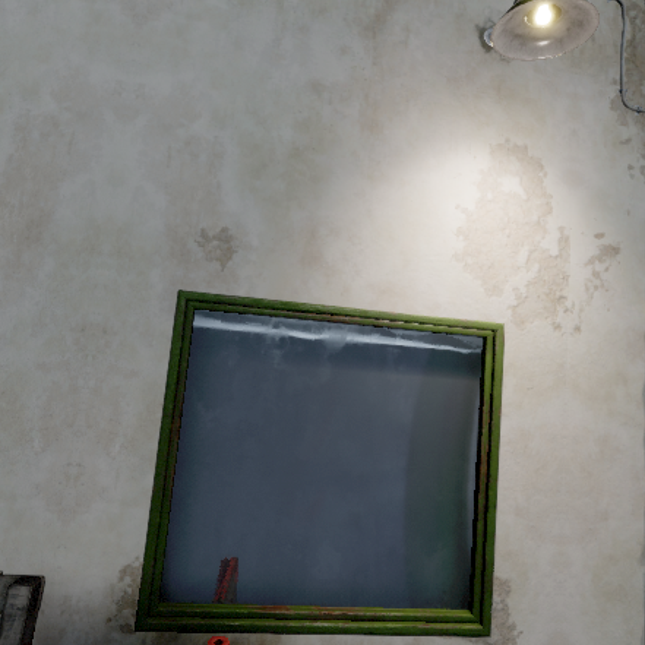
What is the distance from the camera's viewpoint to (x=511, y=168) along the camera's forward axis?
2.62 metres

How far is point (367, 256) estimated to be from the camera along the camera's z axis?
2.49 m

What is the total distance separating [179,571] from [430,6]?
3311 mm

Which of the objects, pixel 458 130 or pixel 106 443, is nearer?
pixel 106 443

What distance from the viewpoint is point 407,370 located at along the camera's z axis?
101 inches

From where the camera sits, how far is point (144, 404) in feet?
7.59

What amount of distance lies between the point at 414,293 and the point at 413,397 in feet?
1.83

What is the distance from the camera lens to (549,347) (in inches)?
103

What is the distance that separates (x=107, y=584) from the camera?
228cm

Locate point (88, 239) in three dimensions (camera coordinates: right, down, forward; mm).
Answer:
(-1164, -420, 2285)

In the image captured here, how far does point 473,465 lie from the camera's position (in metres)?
2.61

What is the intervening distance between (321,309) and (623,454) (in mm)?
1867

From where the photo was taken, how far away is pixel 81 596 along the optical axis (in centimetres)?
226

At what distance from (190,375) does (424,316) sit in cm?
125

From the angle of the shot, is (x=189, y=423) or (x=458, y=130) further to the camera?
(x=458, y=130)

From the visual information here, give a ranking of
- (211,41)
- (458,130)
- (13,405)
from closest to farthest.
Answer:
1. (13,405)
2. (211,41)
3. (458,130)

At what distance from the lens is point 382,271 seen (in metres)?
2.50

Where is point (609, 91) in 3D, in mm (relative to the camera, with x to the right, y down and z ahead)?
(1721, -1392, 2721)

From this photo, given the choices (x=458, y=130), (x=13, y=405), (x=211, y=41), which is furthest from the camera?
(x=458, y=130)

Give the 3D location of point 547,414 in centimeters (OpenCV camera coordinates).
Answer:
(123, 49, 262)

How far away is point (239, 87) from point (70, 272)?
129 cm

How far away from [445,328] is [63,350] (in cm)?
194
